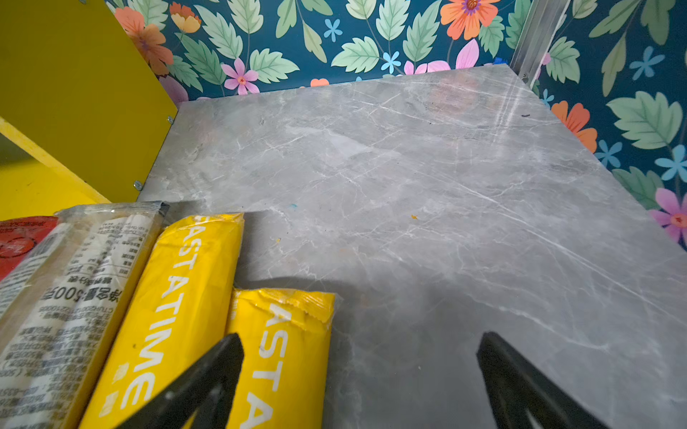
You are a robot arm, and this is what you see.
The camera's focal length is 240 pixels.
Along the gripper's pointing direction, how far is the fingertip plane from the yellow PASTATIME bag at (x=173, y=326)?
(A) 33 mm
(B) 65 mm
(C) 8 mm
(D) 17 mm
A
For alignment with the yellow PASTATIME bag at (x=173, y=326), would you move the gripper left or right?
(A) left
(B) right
A
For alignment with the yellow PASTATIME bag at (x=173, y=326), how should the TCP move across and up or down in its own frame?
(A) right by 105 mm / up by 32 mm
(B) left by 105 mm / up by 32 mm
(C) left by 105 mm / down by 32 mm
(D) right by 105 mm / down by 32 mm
C
